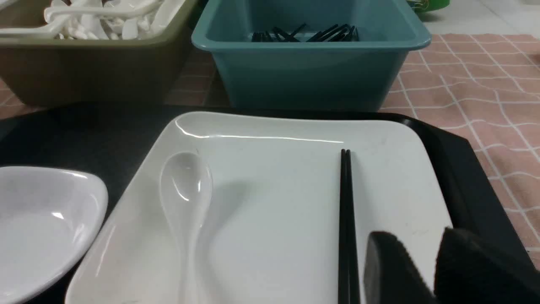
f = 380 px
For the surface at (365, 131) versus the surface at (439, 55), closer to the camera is the surface at (365, 131).
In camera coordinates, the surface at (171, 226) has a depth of 28.3 cm.
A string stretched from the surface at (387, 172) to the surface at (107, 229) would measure 22.4 cm.
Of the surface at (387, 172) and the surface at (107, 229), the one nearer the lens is the surface at (107, 229).
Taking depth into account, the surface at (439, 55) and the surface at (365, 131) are 25.5 cm apart.
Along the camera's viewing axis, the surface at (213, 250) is 27.0 cm out.
